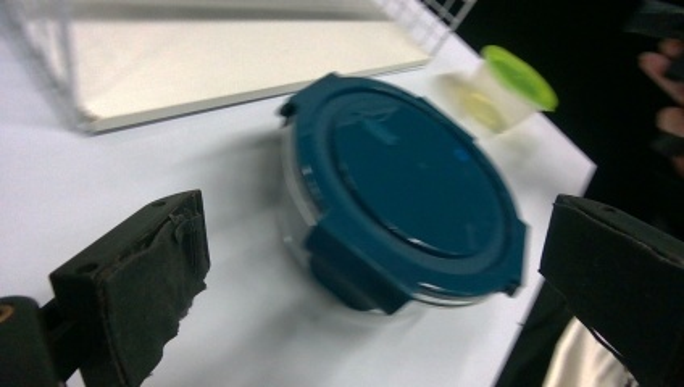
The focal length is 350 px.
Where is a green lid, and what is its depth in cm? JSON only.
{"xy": [518, 76], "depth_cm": 43.4}
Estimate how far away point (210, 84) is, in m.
0.239
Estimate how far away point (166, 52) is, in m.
0.238
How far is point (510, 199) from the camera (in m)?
0.213
